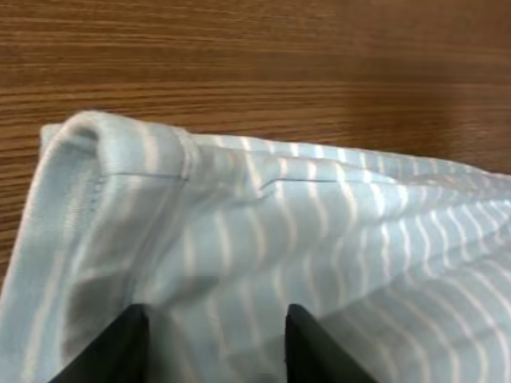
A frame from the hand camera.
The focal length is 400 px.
the garment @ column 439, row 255 L-R distance from jaws:
Right: 86 mm
forward reach from the gripper tips to the garment:
54 mm
